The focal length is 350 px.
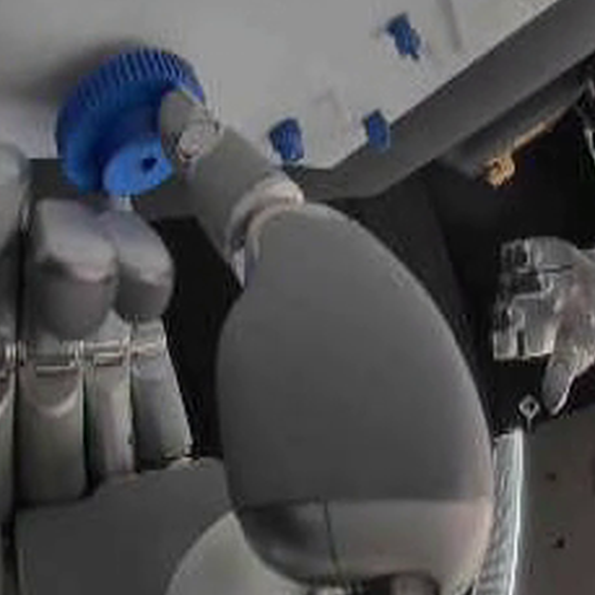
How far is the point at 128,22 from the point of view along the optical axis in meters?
0.090

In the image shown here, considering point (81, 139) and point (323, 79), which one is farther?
point (323, 79)

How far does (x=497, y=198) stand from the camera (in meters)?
2.331

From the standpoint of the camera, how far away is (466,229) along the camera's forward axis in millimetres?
2431

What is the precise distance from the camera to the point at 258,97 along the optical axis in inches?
6.97

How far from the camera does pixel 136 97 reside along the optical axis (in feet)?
0.349

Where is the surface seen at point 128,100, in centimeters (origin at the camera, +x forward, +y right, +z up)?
(10.5, -5.7, 5.6)

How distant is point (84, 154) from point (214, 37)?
6.3 centimetres

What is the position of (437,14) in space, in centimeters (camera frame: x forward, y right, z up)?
(18.0, 9.2, 12.9)

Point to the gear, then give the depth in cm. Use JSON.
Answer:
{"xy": [120, 123], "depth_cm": 10.9}

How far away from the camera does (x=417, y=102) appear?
312 millimetres

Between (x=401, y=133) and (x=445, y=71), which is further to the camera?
(x=401, y=133)

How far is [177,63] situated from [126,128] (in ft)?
0.091

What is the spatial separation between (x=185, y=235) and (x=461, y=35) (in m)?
0.575

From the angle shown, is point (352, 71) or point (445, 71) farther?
point (445, 71)

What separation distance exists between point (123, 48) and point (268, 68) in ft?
0.253

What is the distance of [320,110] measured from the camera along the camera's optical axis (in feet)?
0.761

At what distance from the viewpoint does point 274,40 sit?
0.140 meters
